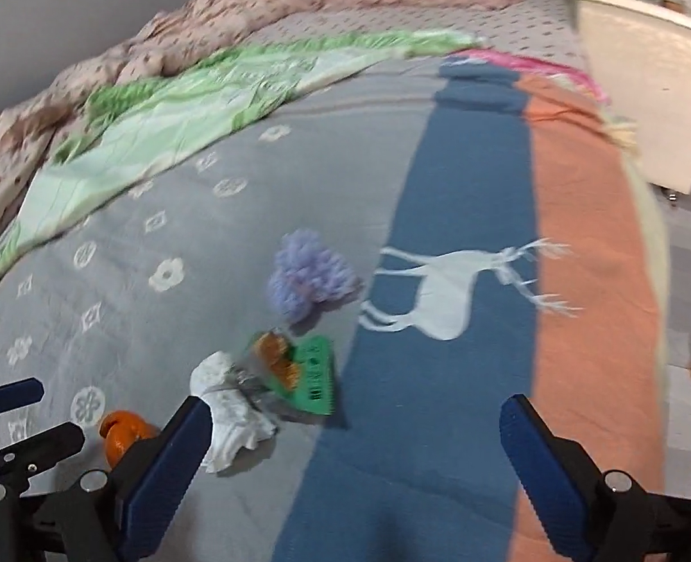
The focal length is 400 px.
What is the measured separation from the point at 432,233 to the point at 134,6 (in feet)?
7.336

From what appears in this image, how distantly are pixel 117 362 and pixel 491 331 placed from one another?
332 millimetres

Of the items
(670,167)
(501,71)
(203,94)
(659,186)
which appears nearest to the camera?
(501,71)

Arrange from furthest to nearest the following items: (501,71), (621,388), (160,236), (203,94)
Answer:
(203,94)
(501,71)
(160,236)
(621,388)

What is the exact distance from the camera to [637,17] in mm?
638

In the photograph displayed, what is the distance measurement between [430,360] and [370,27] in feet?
3.849

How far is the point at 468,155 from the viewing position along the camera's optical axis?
0.396m

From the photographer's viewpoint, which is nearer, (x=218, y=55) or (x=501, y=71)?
(x=501, y=71)

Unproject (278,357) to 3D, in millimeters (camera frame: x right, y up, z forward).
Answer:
(-45, -51, 258)

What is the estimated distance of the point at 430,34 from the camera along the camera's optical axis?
0.877 metres

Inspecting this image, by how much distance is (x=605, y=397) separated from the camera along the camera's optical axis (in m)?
0.213

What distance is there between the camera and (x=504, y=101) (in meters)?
0.444

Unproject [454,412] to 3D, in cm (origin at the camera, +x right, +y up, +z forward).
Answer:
(6.8, -8.2, 23.1)

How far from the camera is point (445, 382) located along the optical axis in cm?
24.5

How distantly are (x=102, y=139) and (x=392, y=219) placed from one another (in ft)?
2.395

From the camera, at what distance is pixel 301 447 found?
9.44 inches

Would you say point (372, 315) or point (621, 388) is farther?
point (372, 315)

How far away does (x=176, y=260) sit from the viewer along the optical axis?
406mm

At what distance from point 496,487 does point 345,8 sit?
1602mm

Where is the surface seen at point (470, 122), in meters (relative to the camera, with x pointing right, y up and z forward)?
(0.152, 0.196, 0.440)

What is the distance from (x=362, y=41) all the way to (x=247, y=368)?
97.8cm

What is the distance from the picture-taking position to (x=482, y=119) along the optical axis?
1.435 ft

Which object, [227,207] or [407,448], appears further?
[227,207]
